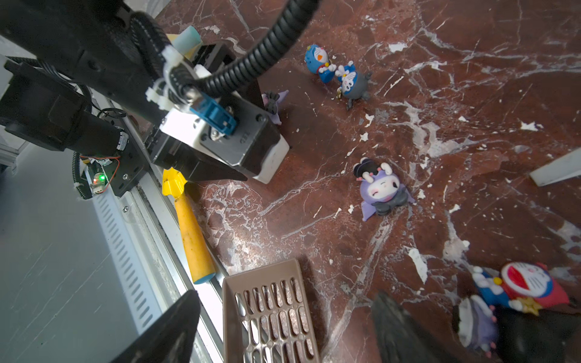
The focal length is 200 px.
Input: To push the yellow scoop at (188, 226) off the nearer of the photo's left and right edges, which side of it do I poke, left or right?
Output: Right
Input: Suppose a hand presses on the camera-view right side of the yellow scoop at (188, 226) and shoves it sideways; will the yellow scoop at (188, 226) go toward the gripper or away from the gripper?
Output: Away from the gripper
